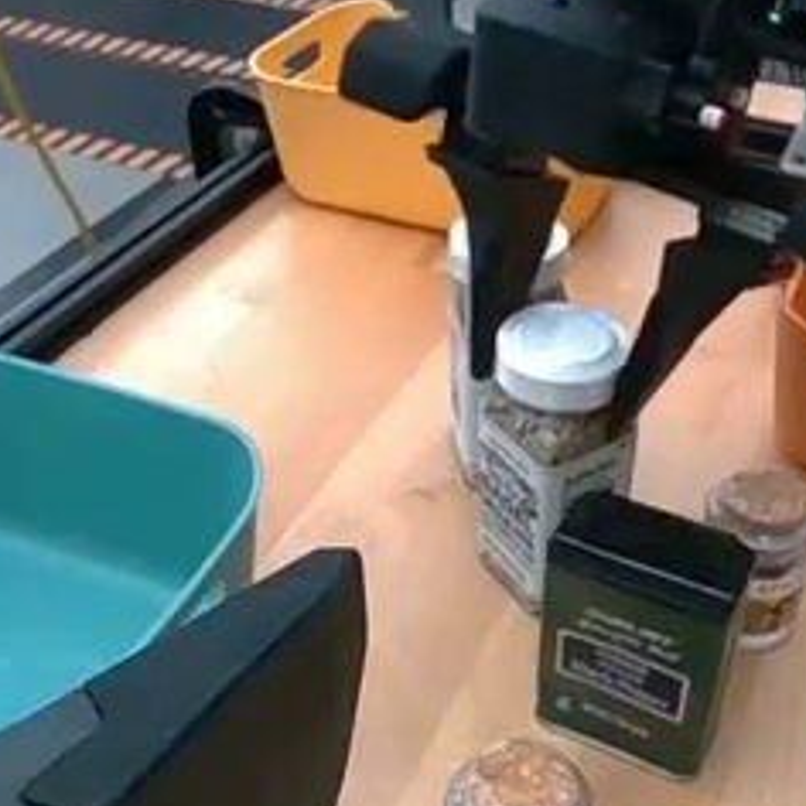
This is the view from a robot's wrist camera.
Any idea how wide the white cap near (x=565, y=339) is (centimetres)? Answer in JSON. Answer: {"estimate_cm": 4.1}
